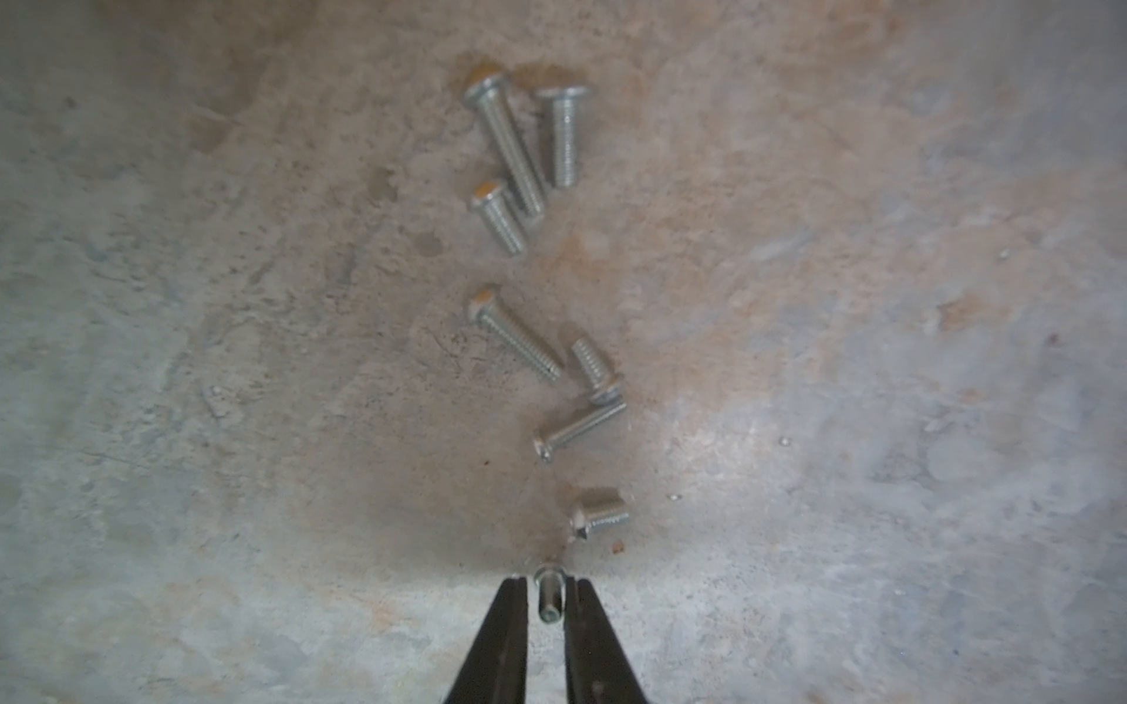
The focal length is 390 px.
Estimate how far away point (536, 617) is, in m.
0.103
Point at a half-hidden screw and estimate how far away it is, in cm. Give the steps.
Position in the image: (487, 311)
Endpoints: (475, 294), (550, 380)
Span in pixels = sqrt((550 - 475)**2 + (380 - 294)**2) = 114 px
True span ~ 2.3 cm
Distance = focal length * true span / span in pixels = 390 * 2.3 / 114 = 7.9 cm
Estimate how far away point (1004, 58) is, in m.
0.065
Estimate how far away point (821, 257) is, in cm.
7.6
